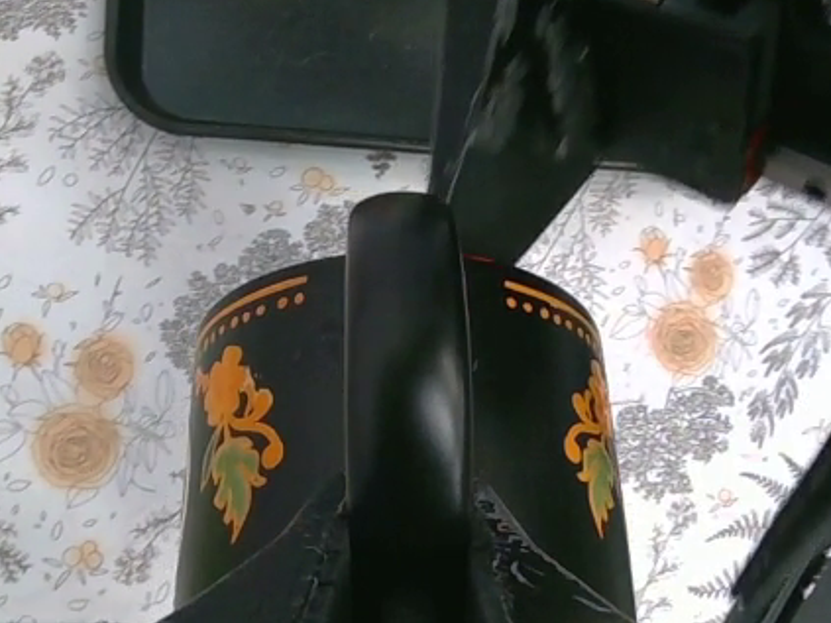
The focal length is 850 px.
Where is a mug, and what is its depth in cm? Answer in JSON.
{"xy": [321, 360], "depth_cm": 16.5}
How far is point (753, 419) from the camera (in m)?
0.483
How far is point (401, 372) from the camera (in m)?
0.109
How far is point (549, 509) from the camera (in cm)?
15.9
